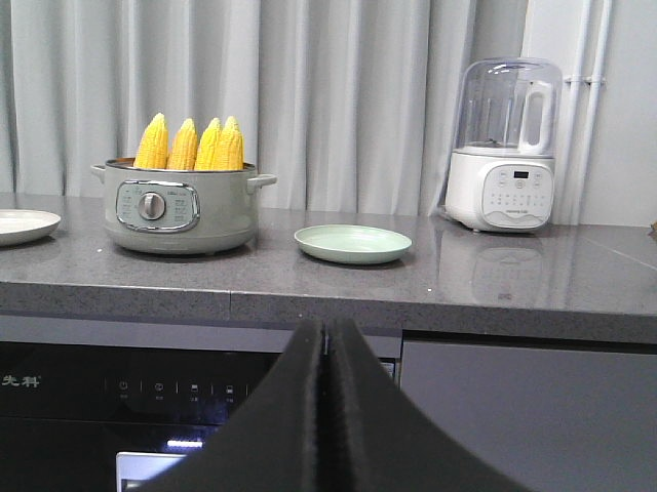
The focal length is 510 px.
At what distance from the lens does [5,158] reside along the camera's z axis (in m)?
1.25

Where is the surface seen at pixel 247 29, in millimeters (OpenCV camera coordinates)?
(-184, -462, 1168)

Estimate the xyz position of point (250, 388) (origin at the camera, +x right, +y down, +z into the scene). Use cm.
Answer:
(-10.4, 21.6, 68.7)

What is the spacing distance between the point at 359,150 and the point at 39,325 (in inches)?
31.59

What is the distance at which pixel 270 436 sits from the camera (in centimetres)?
7.0

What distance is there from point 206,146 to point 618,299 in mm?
691

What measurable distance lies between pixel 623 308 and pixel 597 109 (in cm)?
72.0

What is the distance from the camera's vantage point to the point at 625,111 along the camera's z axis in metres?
1.22

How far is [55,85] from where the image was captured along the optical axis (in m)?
1.23

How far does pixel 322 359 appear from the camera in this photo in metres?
0.10

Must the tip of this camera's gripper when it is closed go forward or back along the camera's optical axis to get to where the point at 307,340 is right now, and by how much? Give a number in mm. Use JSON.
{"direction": "back", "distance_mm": 19}

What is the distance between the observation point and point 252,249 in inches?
33.44

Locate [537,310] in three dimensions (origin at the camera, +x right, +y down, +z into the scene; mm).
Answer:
(265, 102, 646)

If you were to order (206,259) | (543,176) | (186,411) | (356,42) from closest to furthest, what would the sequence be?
(186,411), (206,259), (543,176), (356,42)

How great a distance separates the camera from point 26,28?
1.18m

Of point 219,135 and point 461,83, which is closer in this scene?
point 219,135

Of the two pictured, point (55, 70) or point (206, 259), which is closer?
point (206, 259)

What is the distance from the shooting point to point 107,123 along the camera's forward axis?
1.23 metres

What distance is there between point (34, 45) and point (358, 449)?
140.0 centimetres

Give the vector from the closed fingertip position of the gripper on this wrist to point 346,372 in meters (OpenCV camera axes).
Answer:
(0.003, -0.005, -0.030)

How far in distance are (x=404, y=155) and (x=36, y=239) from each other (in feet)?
2.62

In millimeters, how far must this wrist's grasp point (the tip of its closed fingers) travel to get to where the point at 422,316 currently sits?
548

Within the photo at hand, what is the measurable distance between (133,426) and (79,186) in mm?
769

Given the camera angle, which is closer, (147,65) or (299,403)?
(299,403)

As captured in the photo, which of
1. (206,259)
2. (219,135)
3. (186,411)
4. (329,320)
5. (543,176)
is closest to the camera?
(329,320)

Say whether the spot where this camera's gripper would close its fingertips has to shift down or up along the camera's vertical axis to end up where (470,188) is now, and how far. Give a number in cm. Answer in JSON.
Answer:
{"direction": "up", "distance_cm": 11.9}

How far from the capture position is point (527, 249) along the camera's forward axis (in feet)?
3.15
